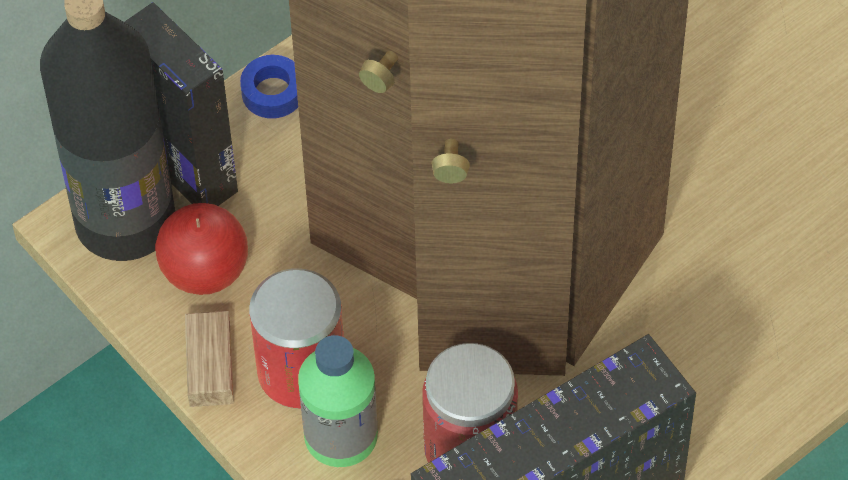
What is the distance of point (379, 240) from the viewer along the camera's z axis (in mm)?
2391

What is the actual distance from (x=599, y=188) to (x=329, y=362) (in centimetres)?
25.2

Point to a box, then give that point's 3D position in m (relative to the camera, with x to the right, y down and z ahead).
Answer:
(189, 110), at (-0.192, -0.106, 2.349)

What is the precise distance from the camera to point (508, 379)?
7.429 feet

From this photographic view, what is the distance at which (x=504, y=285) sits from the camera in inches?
89.58

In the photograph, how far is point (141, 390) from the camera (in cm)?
340.7

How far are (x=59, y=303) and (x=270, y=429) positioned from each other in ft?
3.178

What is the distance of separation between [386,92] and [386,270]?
0.881 feet

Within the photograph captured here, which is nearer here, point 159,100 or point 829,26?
point 159,100

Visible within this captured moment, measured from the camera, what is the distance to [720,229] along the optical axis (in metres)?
2.472

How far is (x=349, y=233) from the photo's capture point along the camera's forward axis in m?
2.412

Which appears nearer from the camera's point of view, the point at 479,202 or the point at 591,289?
the point at 479,202

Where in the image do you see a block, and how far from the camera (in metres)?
(209, 359), 2.383 metres

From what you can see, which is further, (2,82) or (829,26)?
(2,82)

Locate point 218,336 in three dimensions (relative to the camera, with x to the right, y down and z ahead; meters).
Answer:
(-0.171, 0.080, 2.394)

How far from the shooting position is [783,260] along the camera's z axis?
2.454 m

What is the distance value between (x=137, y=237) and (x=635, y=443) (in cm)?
48.9

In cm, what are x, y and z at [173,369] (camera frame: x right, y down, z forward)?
(-21.0, 10.8, 240.6)

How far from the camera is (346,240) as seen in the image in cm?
242.5
